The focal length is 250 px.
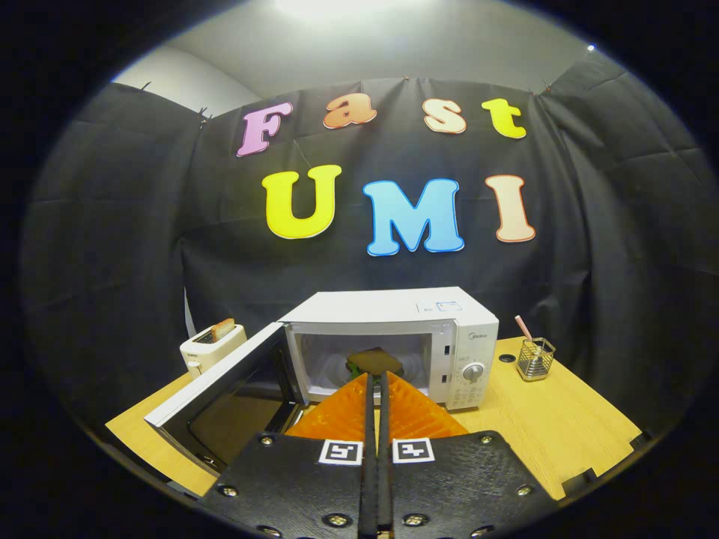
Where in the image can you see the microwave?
[416,337]

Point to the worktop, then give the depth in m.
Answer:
(551, 419), 0.272 m

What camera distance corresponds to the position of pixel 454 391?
0.382 metres

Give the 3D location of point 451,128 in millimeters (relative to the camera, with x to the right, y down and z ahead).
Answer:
(351, -654, 773)

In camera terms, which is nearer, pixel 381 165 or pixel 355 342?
pixel 355 342

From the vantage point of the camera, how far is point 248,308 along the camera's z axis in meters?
0.902

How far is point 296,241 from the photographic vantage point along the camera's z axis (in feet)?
2.848

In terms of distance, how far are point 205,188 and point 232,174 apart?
15.8 cm

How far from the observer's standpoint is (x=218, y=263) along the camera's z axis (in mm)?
906

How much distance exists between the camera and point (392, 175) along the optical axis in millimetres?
814

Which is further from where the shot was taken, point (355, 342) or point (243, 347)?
point (355, 342)

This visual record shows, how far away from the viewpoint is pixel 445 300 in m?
0.515

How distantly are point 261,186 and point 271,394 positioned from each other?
84.9 centimetres

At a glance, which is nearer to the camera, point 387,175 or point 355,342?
point 355,342

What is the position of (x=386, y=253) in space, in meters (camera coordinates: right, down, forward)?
(0.092, -0.063, 0.830)

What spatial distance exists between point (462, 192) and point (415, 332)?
2.108ft

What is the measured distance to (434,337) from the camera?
15.49 inches

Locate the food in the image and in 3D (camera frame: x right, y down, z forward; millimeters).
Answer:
[374,363], at (31, 250, 530)

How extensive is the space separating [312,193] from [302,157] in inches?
7.53

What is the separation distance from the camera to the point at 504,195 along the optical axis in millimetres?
751
